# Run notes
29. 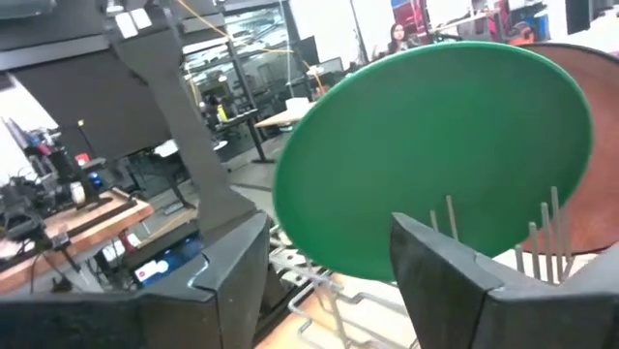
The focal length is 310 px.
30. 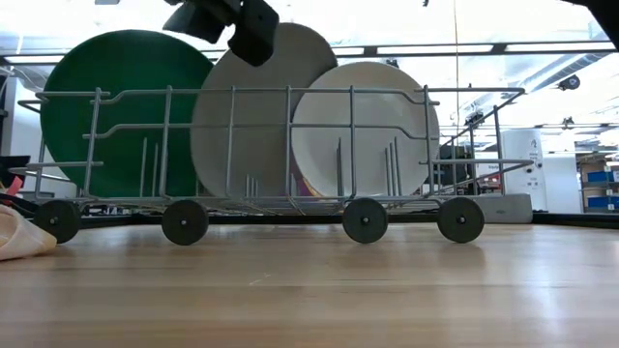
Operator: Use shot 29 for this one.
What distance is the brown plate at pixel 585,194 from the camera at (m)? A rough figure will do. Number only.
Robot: 0.3
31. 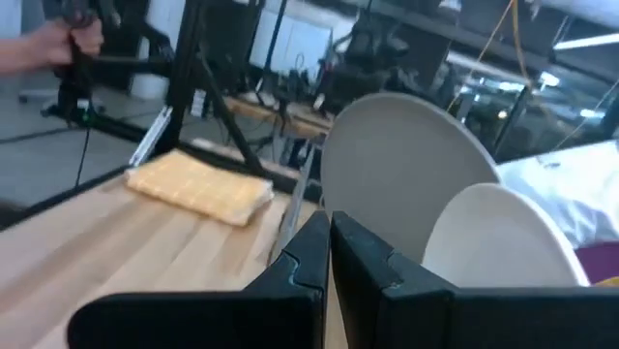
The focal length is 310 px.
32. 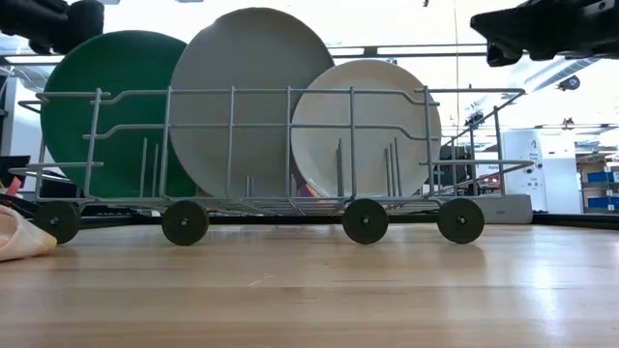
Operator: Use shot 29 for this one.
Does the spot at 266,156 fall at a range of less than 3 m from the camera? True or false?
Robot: False.
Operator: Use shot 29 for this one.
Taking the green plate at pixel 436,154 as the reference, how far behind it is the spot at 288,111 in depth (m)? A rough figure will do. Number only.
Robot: 3.4
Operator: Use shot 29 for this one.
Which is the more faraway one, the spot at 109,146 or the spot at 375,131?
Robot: spot at 109,146
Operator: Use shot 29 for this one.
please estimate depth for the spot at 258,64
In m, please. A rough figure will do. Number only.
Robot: 4.2
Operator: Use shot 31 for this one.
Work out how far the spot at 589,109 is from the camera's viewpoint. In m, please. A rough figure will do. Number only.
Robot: 3.7
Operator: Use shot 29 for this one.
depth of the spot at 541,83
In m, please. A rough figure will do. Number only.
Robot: 0.2
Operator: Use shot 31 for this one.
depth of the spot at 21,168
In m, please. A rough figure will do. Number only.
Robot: 2.0
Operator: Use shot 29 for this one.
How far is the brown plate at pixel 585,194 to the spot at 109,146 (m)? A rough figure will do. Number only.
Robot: 3.7
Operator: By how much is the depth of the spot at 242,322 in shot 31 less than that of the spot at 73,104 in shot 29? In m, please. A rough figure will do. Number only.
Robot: 3.0
